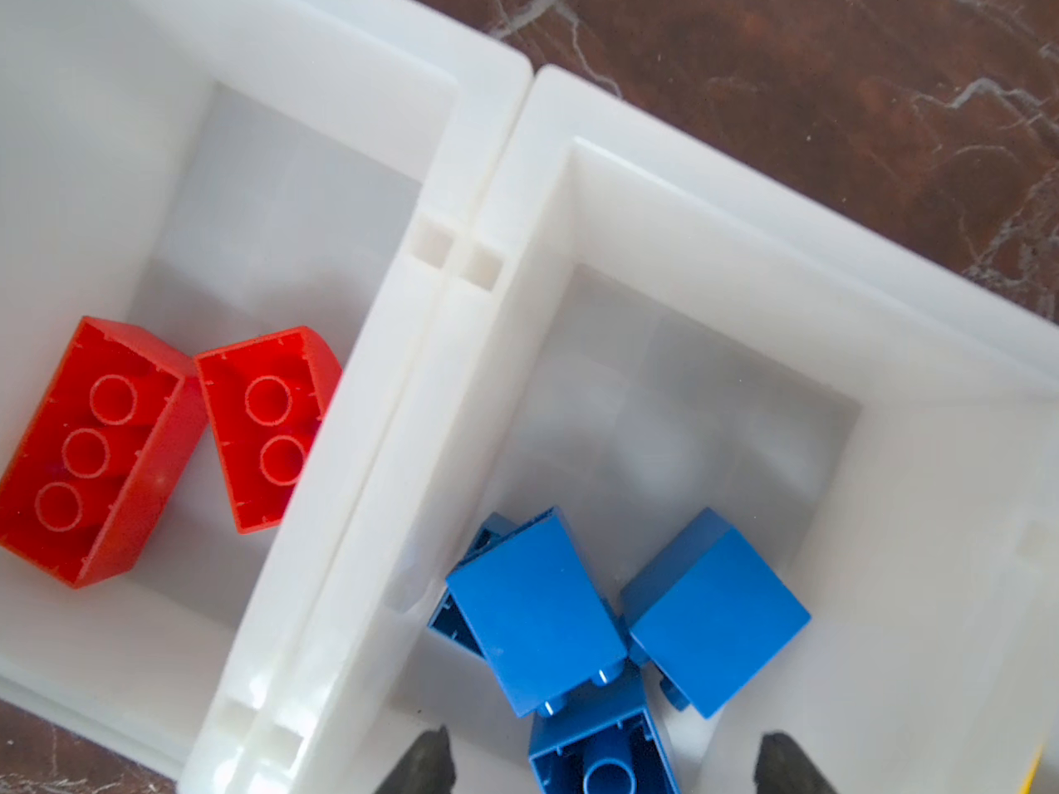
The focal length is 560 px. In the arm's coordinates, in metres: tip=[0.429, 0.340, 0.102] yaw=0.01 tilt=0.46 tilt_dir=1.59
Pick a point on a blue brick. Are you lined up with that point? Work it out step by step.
Blue brick: at (610, 785)
Going straight down, the gripper lands at: (592, 651)
Gap right in the picture ≈ 0.005 m
Gap up in the picture ≈ -0.033 m
Picture right, in the arm's axes = (cos(yaw), sin(yaw)) = (cos(0.01), sin(0.01)) = (1.000, 0.010)
Picture up, in the arm's axes = (-sin(yaw), cos(yaw)) = (-0.010, 1.000)
Move = gap right * picture right + gap up * picture up = 0.005 * (1.000, 0.010) + (-0.033) * (-0.010, 1.000) = (0.005, -0.033) m
Target = tip + move = (0.429, 0.340) + (0.005, -0.033) = (0.434, 0.307) m
Distance to move = sqrt(0.005^2 + (-0.033)^2) = 0.033 m
Lined up (within 0.02 m)? 0.033 >= 0.02, so no
